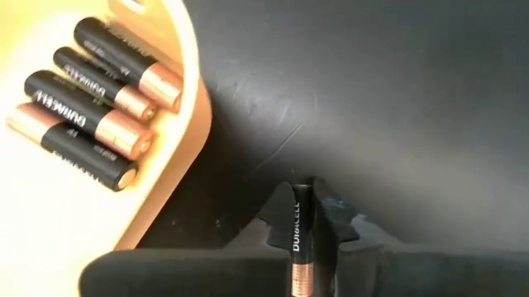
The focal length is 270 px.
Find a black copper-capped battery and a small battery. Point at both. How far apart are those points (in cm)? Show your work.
Black copper-capped battery: pixel (39, 124), depth: about 9.5 cm
Small battery: pixel (96, 79), depth: about 10.0 cm
Offset across the image: about 2.4 cm
Depth offset = 10.0 - 9.5 = 0.5 cm
Total distance = sqrt(offset across the image^2 + depth offset^2) = sqrt(2.4^2 + 0.5^2) = 2.5 cm
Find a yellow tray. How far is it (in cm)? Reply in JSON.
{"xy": [69, 221], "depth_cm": 11.1}
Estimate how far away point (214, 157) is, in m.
0.112
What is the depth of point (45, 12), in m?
0.108
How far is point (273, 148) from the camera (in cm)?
11.1
